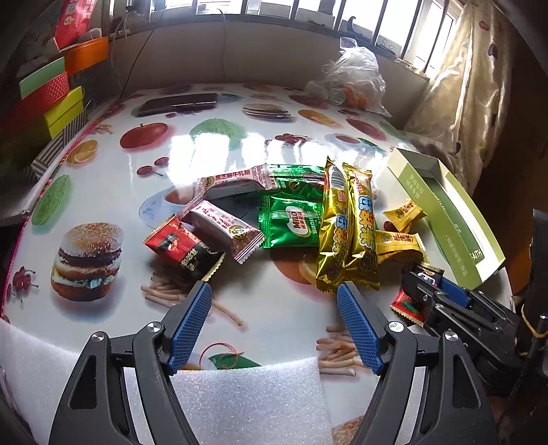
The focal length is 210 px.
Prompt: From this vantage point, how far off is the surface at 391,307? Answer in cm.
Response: 15.7 centimetres

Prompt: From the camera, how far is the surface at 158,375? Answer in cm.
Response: 4.7 centimetres

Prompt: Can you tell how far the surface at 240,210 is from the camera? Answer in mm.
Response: 196 millimetres

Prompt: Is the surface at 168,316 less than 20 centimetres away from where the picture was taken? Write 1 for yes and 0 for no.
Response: 1

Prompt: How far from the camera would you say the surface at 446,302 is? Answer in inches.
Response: 4.1 inches

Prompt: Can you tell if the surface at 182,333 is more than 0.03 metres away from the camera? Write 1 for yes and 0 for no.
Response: 1

